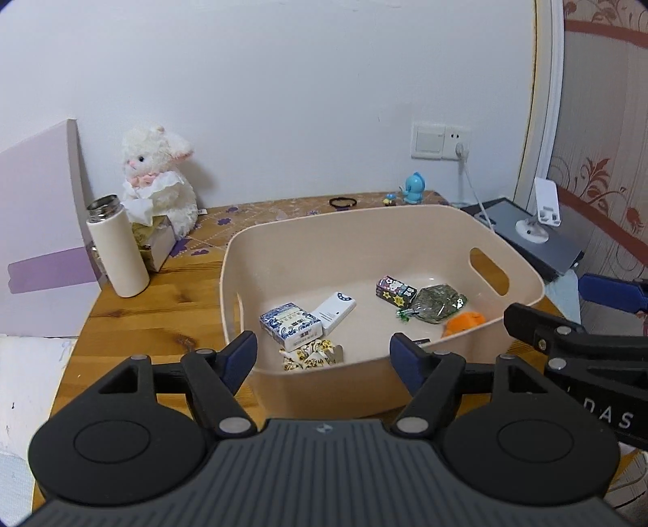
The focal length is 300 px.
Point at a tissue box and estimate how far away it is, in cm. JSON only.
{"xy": [288, 324], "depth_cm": 32.5}
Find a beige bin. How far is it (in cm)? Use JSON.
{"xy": [300, 260], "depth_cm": 37.5}
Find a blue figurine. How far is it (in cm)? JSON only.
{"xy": [415, 183], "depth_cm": 64.0}
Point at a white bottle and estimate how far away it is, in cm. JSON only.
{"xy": [109, 223], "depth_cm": 34.0}
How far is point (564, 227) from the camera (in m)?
0.69
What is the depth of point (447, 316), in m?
0.36
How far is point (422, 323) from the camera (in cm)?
36.4
